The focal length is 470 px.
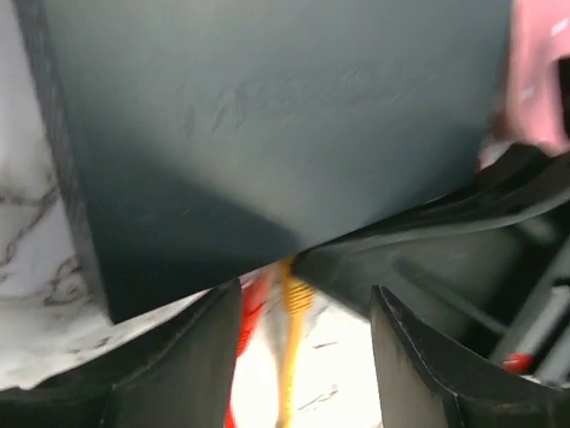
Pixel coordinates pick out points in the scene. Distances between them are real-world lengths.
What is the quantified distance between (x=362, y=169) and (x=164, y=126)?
7.0cm

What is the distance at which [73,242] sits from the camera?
131 millimetres

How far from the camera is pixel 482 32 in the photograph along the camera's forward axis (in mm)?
165

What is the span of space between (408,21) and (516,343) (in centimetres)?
11.6

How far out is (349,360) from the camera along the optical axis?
0.244 meters

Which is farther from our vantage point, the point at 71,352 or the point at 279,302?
the point at 279,302

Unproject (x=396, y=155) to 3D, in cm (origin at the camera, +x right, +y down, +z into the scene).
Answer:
(3.9, -2.0, 16.2)

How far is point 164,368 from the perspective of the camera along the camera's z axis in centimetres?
8.4

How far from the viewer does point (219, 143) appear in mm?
118

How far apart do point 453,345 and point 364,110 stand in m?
0.079

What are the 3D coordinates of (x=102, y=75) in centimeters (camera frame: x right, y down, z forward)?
(-3.6, -2.7, 9.7)

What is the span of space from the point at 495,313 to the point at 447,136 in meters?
0.070

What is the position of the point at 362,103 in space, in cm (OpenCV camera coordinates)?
(2.4, -3.3, 14.3)

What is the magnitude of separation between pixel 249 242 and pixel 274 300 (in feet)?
0.192

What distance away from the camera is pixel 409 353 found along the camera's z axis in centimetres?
8.6

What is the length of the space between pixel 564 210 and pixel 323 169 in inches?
3.74

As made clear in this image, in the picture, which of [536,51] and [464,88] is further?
[536,51]

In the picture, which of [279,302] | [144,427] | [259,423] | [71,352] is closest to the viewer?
[144,427]

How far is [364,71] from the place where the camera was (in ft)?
0.454

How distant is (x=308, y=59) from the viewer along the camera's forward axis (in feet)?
0.410

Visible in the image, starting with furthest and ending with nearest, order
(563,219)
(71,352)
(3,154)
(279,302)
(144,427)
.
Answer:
(279,302)
(563,219)
(71,352)
(3,154)
(144,427)

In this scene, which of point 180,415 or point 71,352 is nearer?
point 180,415

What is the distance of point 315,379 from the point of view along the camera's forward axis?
231 millimetres
